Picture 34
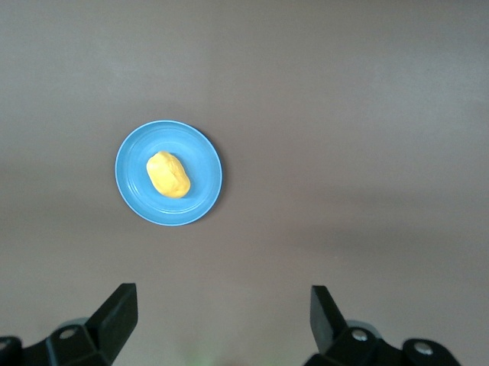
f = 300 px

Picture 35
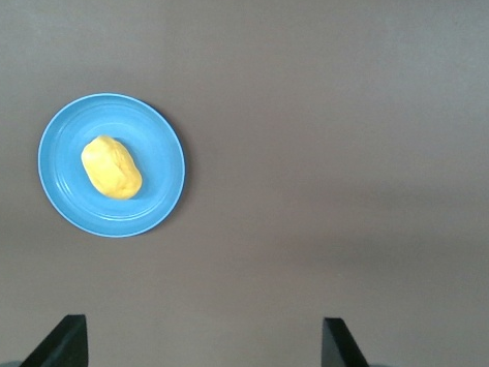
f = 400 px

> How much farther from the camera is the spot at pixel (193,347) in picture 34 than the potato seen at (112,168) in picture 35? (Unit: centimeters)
13.6
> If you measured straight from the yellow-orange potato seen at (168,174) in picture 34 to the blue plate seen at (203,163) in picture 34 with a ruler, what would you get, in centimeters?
7.1
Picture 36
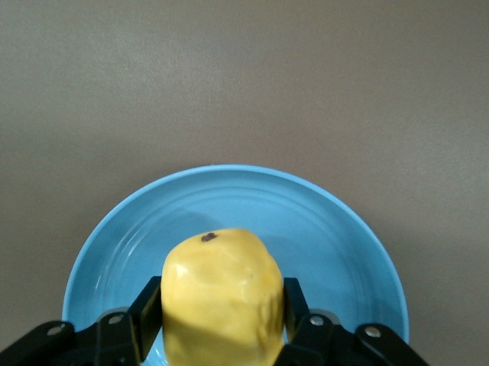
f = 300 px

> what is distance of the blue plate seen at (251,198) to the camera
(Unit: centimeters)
17.7
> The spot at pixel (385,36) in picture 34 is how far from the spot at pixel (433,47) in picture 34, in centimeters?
8.7
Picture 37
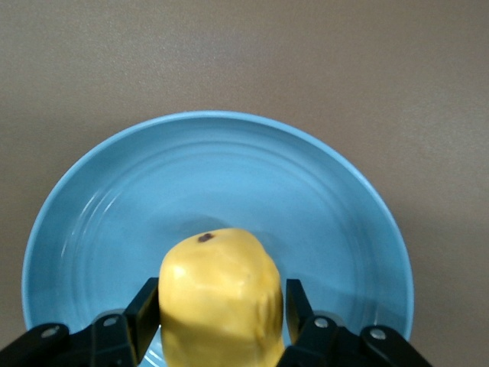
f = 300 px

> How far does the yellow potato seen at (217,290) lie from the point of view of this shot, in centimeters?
12.3
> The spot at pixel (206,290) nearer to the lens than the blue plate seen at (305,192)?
yes
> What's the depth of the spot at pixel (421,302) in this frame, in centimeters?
17.2
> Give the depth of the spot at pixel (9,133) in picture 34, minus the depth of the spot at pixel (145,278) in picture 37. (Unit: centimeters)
39.4
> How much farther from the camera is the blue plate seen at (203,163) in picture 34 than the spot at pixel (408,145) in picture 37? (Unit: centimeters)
39.2
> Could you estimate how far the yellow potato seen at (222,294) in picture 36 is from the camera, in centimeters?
12.0
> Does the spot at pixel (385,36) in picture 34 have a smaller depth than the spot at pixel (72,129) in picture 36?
no
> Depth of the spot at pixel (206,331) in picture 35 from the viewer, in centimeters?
61.8
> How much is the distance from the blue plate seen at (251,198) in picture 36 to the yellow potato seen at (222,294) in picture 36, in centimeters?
6.9
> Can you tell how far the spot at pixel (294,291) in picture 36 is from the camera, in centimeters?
13.7
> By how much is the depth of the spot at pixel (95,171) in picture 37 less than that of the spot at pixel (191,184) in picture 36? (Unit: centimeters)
2.3
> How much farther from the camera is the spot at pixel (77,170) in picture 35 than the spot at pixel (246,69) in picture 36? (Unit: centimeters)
37.1
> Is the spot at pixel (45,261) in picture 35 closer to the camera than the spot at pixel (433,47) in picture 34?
no
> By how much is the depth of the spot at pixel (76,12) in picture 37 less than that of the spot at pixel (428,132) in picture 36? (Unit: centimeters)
2.4
